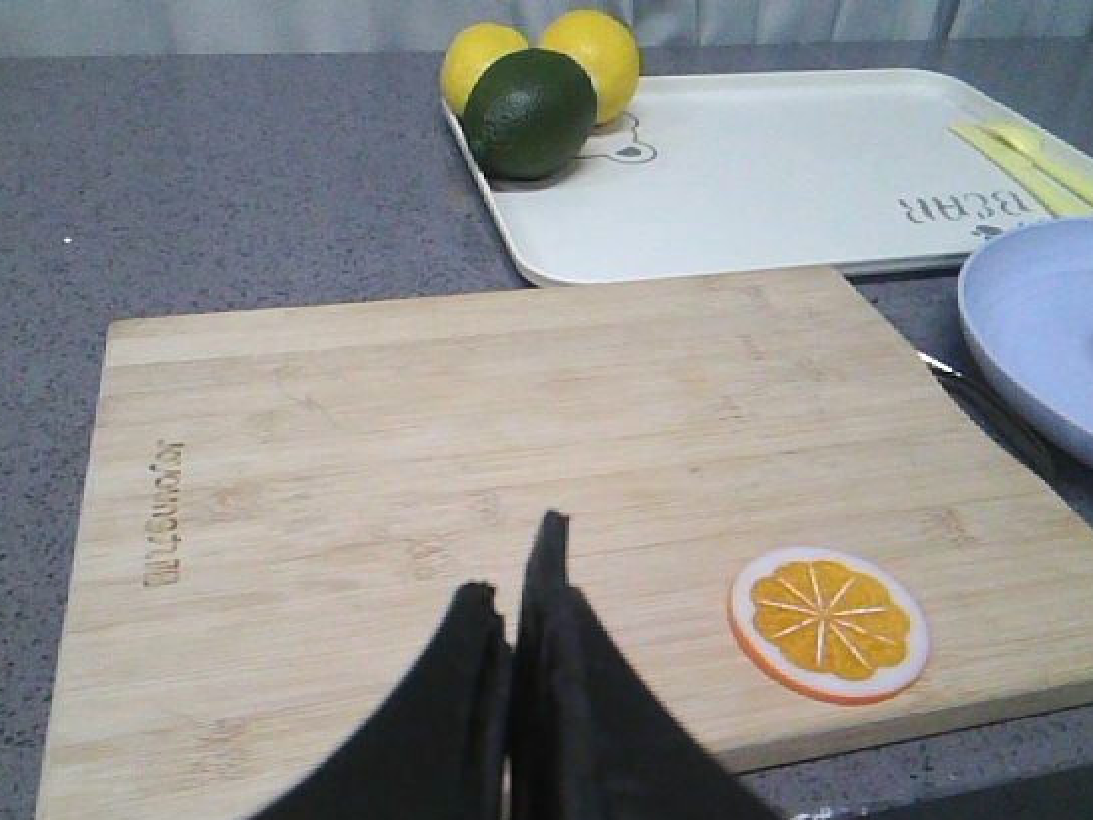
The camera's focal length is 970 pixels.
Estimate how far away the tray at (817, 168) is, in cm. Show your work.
Actual size ≈ 32.2 cm
Edges: (479, 184), (994, 166)
Size in the image = √((994 − 479)² + (184 − 166)²) = 515 px
Distance from the camera = focal length × actual size ÷ size in the image = 970 × 32.2 ÷ 515 = 60.6 cm
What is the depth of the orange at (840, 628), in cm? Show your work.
Actual size ≈ 5.7 cm
Edges: (731, 597), (926, 653)
Size in the image = √((926 − 731)² + (653 − 597)²) = 203 px
Distance from the camera = focal length × actual size ÷ size in the image = 970 × 5.7 ÷ 203 = 27.2 cm
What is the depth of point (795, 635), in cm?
28.7
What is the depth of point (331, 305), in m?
0.421
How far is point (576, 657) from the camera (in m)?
0.099
